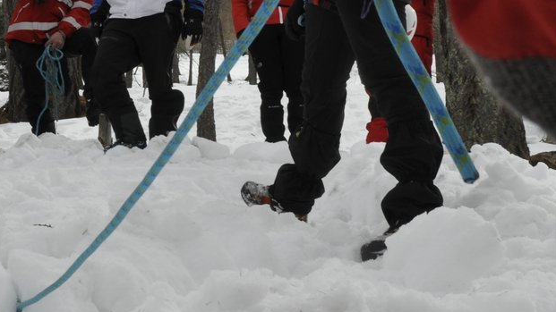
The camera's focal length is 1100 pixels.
Say which is nearer to the lens: the spot at pixel <431, 265> or the black snow pants near <329, 105>.
the spot at pixel <431, 265>
Taking depth into account, what's the distance between the black snow pants near <329, 105> and the spot at pixel <404, 149>?
38 cm
What's the depth to the spot at pixel <404, 149>?
393 cm
